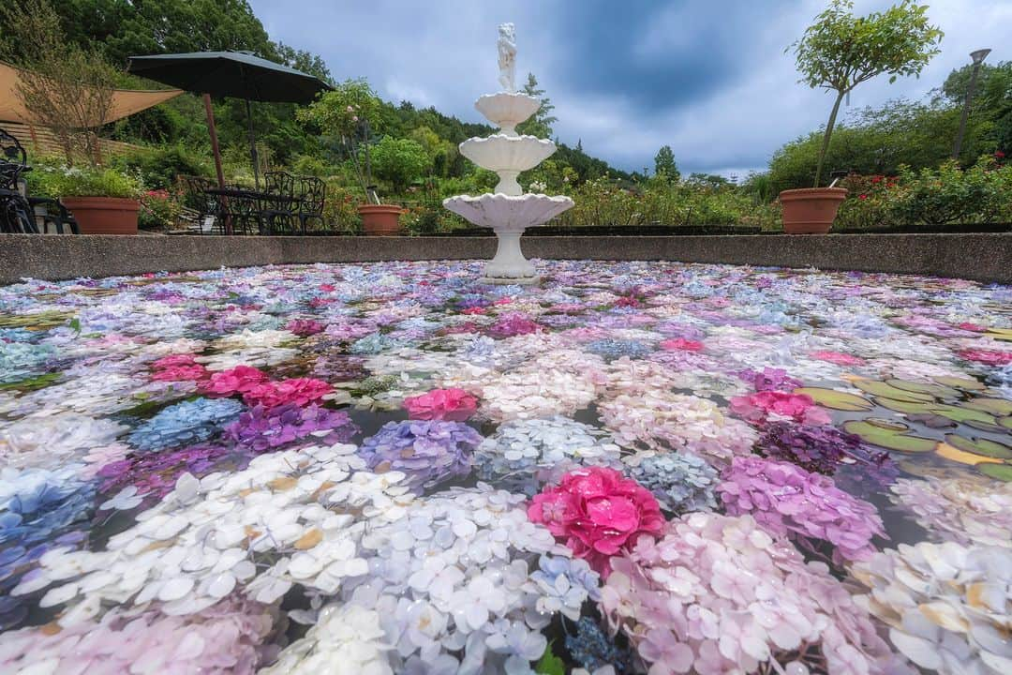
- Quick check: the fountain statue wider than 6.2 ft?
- No.
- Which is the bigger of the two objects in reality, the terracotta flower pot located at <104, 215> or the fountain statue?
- The fountain statue.
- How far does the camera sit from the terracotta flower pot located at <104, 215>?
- About 12.2 ft.
